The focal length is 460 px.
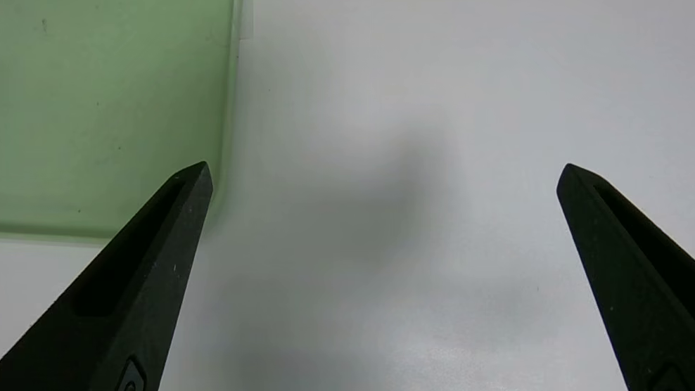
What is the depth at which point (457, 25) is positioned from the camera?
0.247m

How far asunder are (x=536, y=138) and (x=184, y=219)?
0.623 feet

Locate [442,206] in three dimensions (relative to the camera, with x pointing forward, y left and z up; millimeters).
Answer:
(231, -47, -6)

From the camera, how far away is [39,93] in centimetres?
23.9

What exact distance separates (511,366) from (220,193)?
0.544 feet

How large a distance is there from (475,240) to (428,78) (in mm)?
88

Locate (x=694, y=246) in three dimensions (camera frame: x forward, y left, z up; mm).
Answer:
(227, -172, -25)

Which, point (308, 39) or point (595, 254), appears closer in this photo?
point (595, 254)

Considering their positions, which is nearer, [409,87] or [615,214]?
[615,214]

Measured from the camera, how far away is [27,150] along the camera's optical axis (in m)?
0.235

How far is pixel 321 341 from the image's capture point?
0.725 feet

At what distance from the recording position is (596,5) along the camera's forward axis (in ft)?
0.815

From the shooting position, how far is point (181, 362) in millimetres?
220

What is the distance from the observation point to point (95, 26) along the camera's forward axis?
245 mm

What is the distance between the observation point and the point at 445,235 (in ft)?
0.750

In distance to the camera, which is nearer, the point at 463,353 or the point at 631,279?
the point at 631,279

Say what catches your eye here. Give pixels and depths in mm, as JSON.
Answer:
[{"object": "white table", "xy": [452, 118], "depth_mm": 238}]
